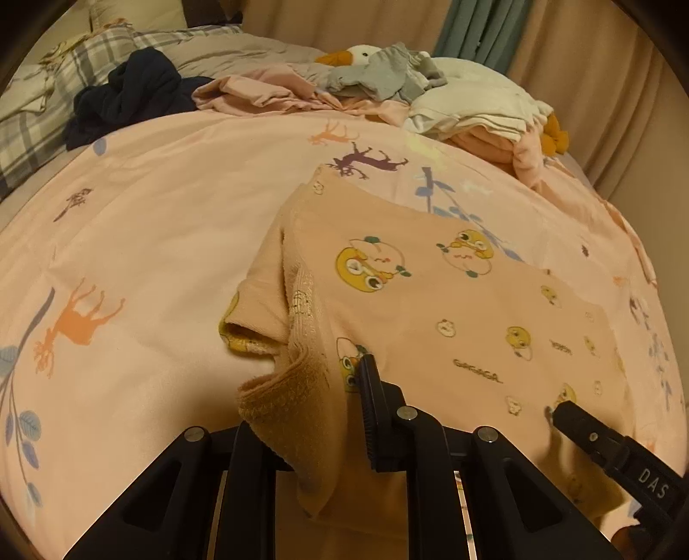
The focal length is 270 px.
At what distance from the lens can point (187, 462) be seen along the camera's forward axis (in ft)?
0.175

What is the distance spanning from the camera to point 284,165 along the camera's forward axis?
0.250 m

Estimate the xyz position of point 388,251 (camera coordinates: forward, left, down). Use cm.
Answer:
(17.1, -2.9, -2.9)

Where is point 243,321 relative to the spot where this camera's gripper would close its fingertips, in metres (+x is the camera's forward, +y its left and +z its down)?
(-0.012, 0.047, -0.023)

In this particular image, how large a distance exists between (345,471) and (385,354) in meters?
0.061

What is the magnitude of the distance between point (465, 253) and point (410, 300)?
2.74 inches

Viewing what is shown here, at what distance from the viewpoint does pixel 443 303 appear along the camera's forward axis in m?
0.156

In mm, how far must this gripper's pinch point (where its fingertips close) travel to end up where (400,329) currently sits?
37

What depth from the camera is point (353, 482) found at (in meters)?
0.089

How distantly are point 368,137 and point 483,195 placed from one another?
188mm

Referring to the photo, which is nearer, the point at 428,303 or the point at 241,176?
the point at 428,303

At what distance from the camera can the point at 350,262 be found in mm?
158

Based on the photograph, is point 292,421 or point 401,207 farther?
point 401,207

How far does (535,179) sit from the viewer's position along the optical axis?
1.192ft

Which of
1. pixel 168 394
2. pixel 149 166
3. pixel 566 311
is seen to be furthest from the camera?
pixel 149 166

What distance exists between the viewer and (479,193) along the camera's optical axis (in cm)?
32.2

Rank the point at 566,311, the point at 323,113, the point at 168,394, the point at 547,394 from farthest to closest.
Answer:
the point at 323,113 → the point at 566,311 → the point at 547,394 → the point at 168,394

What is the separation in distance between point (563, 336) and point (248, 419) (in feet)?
0.759

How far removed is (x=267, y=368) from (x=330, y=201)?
12.6 centimetres

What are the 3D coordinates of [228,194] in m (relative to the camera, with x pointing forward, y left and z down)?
(0.199, 0.098, -0.086)

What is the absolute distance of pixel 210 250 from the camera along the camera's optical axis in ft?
0.517

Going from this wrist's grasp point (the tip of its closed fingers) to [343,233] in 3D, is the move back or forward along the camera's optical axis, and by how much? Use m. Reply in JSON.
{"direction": "forward", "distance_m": 0.040}

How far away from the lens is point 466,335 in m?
0.145

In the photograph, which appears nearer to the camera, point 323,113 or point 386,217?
point 386,217

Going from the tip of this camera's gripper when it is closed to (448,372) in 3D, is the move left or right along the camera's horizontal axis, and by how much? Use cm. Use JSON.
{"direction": "right", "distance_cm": 5.6}

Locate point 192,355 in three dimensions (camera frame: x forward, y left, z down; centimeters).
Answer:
(11.3, 7.4, 2.9)

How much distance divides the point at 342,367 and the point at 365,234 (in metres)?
0.094
